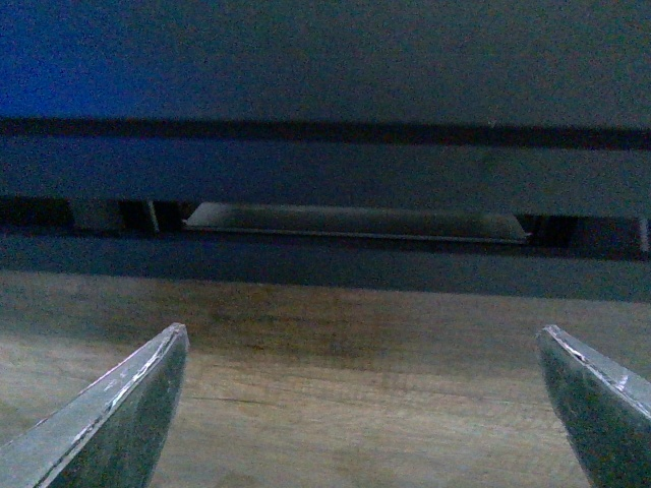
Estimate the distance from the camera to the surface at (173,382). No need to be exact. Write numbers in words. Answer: nine centimetres
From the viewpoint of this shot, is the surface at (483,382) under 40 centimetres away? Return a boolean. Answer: true
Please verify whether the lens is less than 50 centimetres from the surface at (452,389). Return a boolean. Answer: true
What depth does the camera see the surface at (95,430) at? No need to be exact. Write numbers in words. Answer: seven centimetres
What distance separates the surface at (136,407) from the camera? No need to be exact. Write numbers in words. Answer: eight centimetres
